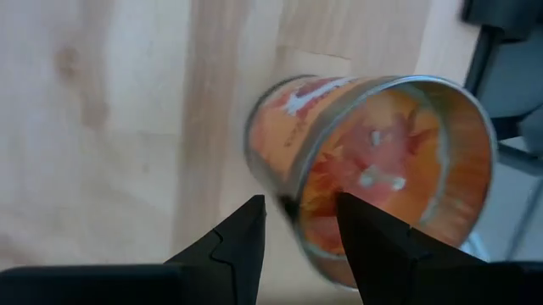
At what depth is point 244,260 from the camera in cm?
6.8

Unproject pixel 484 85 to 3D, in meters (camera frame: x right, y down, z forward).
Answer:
(0.149, -0.050, 0.192)

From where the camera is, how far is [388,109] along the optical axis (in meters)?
0.103

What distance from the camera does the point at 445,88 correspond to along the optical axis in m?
0.093

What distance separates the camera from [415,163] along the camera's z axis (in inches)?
4.46

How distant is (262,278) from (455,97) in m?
0.167

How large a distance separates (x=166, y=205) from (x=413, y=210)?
133 millimetres

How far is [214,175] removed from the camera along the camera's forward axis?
0.166m

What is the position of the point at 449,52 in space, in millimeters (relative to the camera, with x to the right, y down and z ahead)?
(116, -68, 180)

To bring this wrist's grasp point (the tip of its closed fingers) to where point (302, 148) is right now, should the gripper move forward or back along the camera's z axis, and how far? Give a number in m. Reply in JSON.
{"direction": "back", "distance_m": 0.023}

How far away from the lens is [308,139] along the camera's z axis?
8.5cm

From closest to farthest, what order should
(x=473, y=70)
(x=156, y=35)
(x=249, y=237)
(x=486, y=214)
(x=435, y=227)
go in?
(x=249, y=237), (x=435, y=227), (x=156, y=35), (x=473, y=70), (x=486, y=214)

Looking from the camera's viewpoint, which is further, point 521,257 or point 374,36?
point 521,257

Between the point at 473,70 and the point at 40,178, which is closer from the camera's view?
the point at 40,178

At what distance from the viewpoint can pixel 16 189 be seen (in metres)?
0.142

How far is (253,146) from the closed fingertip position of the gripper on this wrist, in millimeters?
45

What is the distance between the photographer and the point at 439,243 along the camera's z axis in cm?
6.5

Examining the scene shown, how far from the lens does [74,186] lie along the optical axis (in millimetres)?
149

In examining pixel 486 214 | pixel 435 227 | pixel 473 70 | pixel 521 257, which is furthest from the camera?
pixel 521 257

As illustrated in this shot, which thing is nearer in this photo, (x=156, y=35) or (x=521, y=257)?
(x=156, y=35)

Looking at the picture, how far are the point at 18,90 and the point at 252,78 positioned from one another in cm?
11.3

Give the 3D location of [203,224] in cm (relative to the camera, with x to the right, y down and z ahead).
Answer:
(-4.5, 4.4, 17.5)

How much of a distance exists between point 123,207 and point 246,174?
2.91 inches

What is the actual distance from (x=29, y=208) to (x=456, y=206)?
8.24 inches

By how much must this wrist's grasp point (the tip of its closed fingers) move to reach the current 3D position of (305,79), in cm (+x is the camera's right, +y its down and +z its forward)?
(0.7, -6.0, 3.6)

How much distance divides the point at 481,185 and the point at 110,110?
0.173m

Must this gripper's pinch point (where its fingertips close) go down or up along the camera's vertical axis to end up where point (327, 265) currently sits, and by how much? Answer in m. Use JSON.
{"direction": "down", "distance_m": 0.020}
